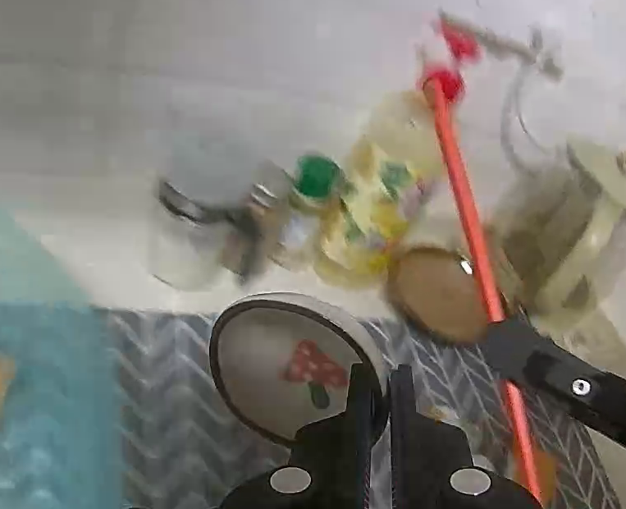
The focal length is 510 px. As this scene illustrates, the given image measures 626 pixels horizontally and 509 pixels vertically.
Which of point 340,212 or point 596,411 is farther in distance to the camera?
point 340,212

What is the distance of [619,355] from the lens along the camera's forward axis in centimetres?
52.9

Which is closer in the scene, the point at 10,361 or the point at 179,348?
the point at 10,361

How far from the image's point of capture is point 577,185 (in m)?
0.478

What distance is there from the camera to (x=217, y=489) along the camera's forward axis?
319 mm

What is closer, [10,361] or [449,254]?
[10,361]

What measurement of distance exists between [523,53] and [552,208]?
208 mm

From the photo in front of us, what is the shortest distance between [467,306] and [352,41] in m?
0.306

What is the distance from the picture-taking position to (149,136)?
0.439 metres

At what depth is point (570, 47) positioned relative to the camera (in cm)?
46.8

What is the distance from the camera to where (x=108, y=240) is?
452 mm

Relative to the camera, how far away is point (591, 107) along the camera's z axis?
53.9cm

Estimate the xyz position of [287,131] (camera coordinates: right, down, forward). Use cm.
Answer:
(-2.6, -11.6, 47.2)

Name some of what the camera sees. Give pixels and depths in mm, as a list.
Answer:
- round wooden coaster (440, 304): 533 mm
- teal tray (54, 463): 290 mm
- grey chevron mat (170, 419): 347 mm
- yellow soap bottle (383, 205): 443 mm
- cream kettle (580, 230): 436 mm

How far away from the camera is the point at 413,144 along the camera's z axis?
1.356 feet

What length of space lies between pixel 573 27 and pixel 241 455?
520 millimetres

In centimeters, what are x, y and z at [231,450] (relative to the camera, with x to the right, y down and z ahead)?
(-6.2, 14.1, 34.6)

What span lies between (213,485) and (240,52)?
1.113 ft
